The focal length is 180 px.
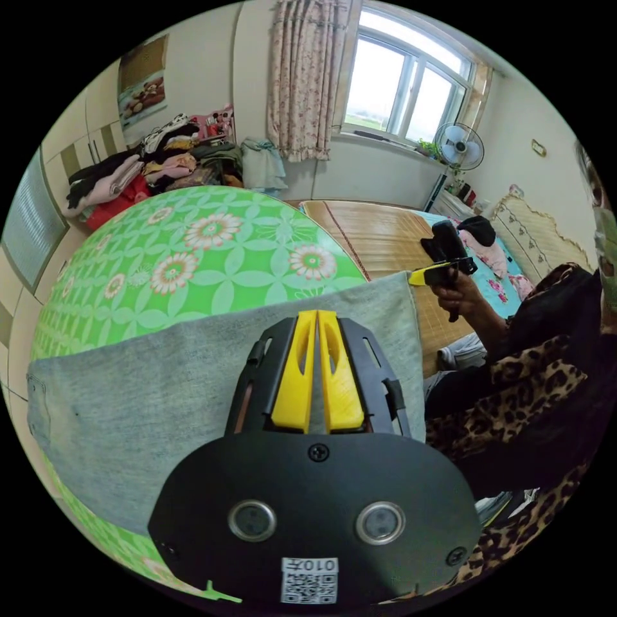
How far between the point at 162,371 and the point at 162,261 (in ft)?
0.799

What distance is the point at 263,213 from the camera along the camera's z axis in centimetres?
37.2

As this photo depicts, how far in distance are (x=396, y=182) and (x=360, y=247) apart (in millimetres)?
1799

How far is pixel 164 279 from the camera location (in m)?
0.273

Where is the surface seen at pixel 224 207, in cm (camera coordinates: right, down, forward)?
(-22.5, -28.0, 39.2)

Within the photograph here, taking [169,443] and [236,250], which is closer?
[169,443]

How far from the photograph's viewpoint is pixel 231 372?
0.663ft

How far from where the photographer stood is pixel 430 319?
0.672 meters

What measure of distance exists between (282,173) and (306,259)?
1.470 meters

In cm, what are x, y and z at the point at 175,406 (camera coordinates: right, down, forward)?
(-17.0, 11.6, 17.3)

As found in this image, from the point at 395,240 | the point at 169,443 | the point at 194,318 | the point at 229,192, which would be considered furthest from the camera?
the point at 395,240

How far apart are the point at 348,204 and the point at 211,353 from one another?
118.3 centimetres

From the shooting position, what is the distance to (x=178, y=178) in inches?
36.23

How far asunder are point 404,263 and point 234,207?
0.798 meters

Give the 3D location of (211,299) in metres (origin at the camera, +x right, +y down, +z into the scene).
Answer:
(-0.155, -0.024, 0.258)

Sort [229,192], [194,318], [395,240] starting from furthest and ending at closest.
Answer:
[395,240], [229,192], [194,318]

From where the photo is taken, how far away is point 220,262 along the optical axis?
0.966ft

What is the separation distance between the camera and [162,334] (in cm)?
20.5

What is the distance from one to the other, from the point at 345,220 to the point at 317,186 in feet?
3.942

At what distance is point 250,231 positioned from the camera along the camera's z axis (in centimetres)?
33.8

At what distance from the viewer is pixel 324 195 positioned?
1.828m

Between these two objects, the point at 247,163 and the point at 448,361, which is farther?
the point at 247,163

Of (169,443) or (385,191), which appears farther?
(385,191)
